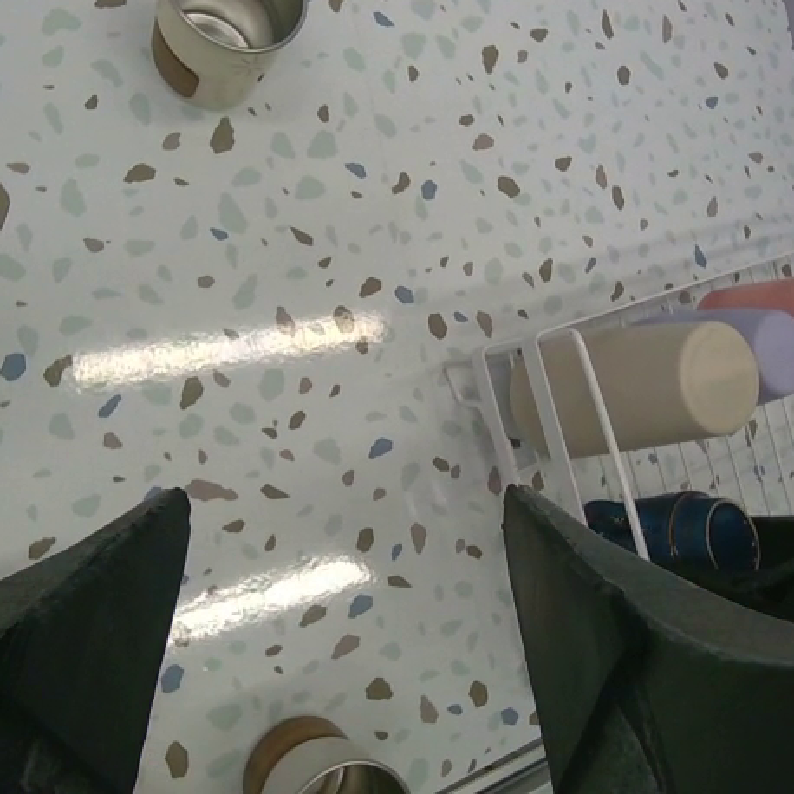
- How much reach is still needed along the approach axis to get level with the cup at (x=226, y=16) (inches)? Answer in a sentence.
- Looking down the gripper's axis, the fingertips are behind the cup at (x=226, y=16) by 14.6 inches.
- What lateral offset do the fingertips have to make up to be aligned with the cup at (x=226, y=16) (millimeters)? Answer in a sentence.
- Relative to the jaws, the side-to-side position of the cup at (x=226, y=16) is 89 millimeters to the left.
